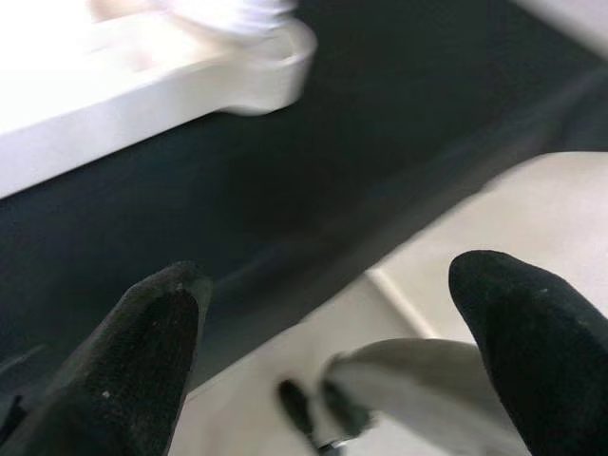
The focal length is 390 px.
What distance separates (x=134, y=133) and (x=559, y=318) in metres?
0.197

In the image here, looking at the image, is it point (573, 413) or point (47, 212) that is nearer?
point (573, 413)

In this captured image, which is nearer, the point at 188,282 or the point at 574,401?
the point at 574,401

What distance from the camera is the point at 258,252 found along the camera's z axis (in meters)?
0.194

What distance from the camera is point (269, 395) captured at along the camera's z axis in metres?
0.845

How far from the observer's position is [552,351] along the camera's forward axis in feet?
0.221

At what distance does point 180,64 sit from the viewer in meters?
0.193

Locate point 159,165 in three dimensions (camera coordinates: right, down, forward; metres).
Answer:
(-0.077, -0.032, 0.204)

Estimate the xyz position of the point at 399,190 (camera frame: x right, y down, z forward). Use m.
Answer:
(0.059, -0.023, 0.246)

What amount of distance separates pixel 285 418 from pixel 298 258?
73.9cm

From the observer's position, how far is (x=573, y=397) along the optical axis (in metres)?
0.062

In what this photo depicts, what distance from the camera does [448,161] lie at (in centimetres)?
27.1

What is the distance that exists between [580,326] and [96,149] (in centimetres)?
20.3

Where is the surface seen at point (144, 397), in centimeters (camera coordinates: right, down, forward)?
(-2.7, 2.9, 6.6)

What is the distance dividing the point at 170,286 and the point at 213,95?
0.163 metres

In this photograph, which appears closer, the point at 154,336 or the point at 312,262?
the point at 154,336

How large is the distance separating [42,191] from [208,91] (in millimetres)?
96

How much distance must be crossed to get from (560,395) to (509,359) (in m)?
0.014

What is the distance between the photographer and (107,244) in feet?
0.574

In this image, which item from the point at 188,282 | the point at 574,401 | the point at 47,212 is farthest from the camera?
the point at 47,212

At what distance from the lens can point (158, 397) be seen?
0.069 m

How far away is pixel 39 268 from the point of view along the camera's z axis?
0.162 meters

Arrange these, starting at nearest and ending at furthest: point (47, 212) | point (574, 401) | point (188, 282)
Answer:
point (574, 401) < point (188, 282) < point (47, 212)
